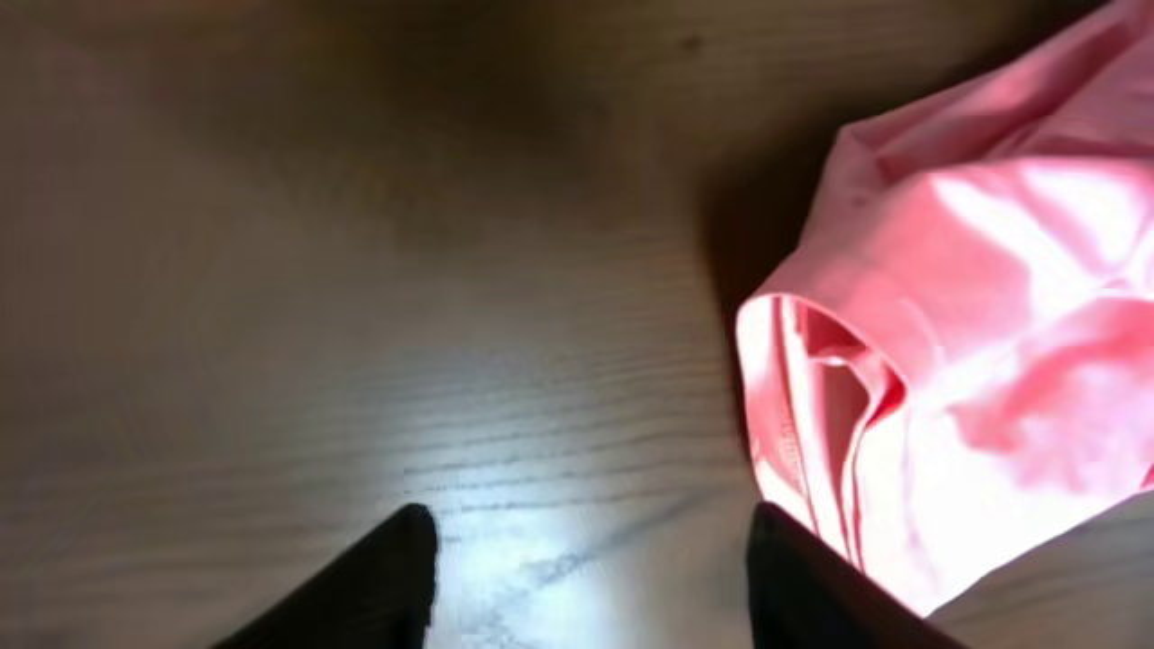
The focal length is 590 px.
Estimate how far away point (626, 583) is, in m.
0.225
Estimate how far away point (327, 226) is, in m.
0.186
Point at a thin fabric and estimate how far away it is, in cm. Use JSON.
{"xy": [947, 325], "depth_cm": 17.3}
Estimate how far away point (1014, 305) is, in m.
0.178
